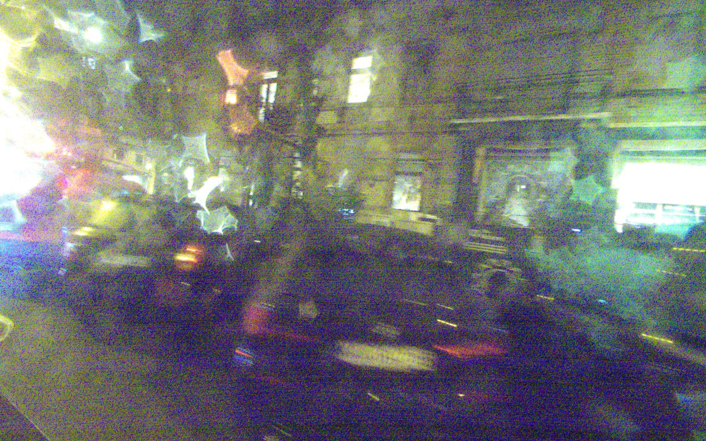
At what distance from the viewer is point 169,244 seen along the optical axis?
3935 mm

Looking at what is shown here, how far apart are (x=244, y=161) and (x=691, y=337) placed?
16.3 m

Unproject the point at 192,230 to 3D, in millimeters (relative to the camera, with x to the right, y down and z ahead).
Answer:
(-1797, 4, 4021)

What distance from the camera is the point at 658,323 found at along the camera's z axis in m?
2.21

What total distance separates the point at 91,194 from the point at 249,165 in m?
10.8

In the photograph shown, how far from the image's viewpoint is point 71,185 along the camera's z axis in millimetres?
5276

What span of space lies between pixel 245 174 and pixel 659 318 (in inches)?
623

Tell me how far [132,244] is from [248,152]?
1314 cm

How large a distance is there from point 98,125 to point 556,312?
63.0 ft

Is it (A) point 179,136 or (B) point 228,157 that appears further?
(B) point 228,157

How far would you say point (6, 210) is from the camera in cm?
511

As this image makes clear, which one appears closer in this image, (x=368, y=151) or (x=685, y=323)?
(x=685, y=323)

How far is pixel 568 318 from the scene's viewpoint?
2978 mm

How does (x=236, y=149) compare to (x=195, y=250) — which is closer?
(x=195, y=250)

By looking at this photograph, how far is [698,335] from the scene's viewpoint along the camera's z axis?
2147mm

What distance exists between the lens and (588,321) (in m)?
2.72

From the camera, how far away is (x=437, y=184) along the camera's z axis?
11.7 meters

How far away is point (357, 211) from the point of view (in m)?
8.41

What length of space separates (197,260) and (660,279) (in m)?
4.11

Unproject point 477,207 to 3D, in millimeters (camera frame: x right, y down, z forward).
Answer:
(3680, -663, 10829)

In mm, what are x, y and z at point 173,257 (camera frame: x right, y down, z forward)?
(-1935, 274, 3865)

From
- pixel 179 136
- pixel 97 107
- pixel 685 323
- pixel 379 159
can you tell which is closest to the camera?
pixel 685 323

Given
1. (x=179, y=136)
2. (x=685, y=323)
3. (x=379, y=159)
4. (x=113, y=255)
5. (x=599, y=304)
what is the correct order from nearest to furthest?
(x=685, y=323), (x=599, y=304), (x=113, y=255), (x=379, y=159), (x=179, y=136)
